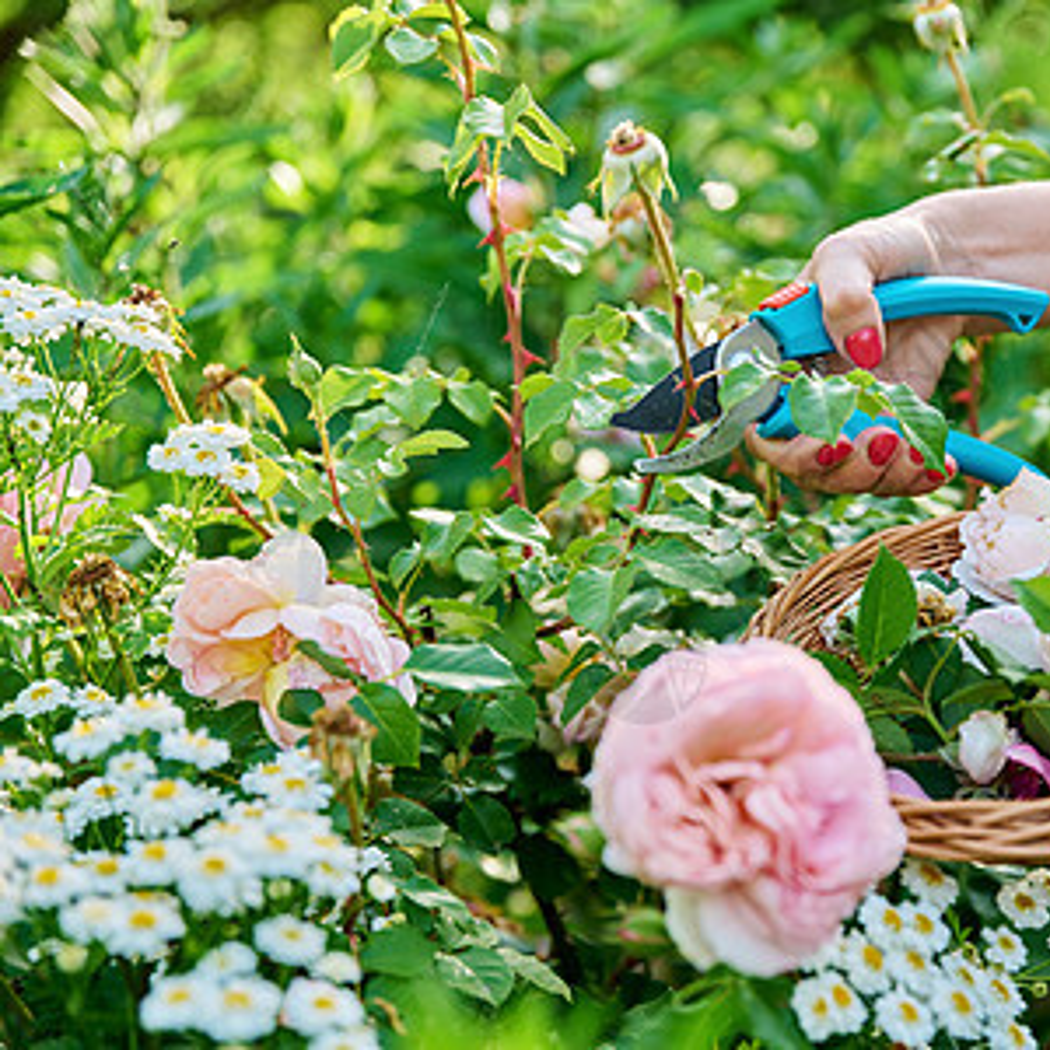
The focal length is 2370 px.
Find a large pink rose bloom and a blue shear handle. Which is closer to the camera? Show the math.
Large pink rose bloom: pixel (747, 803), depth ≈ 75.7 cm
Blue shear handle: pixel (908, 306), depth ≈ 101.8 cm
Depths: 75.7 < 101.8
Closer: large pink rose bloom
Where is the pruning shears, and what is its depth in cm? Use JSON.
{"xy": [810, 341], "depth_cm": 99.4}
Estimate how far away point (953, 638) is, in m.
0.916
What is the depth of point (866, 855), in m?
0.759
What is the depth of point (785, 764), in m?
0.762
